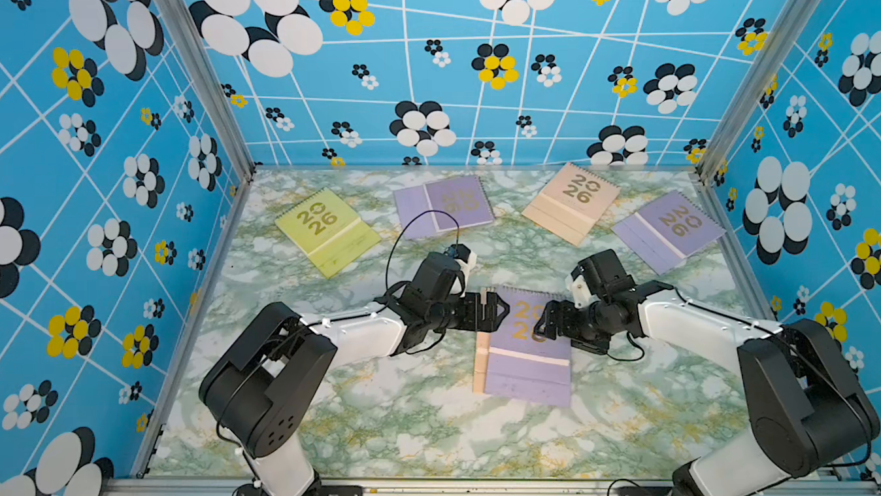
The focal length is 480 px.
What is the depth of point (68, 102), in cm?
68.8
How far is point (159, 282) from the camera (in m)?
0.915
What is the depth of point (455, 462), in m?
0.803
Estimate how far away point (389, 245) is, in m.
1.083
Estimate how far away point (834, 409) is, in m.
0.459
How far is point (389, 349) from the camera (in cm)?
65.3
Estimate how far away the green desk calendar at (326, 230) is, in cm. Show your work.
Opposite edges: (304, 253), (348, 208)
True size ≈ 14.3 cm
Apparent size = sqrt((348 - 304)^2 + (253 - 208)^2) = 63 px
Depth = focal length * true size / apparent size = 480 * 14.3 / 63 = 109.0 cm
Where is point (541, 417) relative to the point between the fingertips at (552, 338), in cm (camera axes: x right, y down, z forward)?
-3.5, 11.9, -7.1
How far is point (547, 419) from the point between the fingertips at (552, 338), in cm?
14.4
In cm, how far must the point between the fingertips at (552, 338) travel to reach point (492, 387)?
15.0
